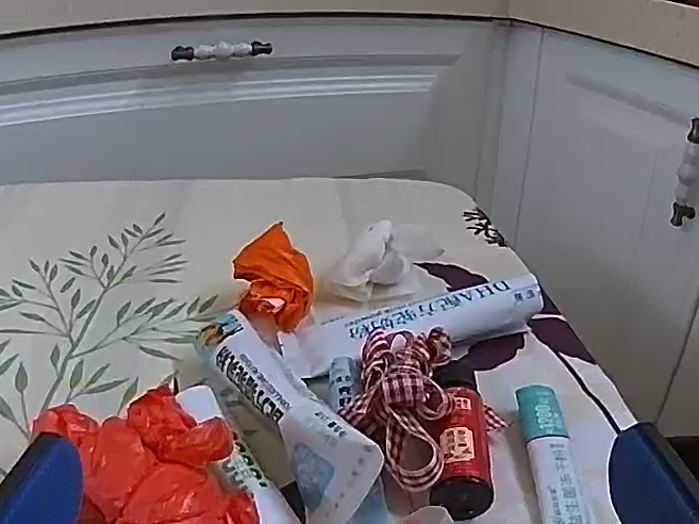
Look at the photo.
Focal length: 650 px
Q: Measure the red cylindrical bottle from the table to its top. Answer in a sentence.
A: It stands 26 millimetres high.
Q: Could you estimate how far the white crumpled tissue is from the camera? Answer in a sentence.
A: Its depth is about 371 millimetres.
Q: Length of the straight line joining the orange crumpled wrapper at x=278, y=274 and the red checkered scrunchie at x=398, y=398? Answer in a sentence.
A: My estimate is 117 millimetres.
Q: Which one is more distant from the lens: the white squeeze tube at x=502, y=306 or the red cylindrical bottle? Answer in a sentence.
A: The farther one is the white squeeze tube.
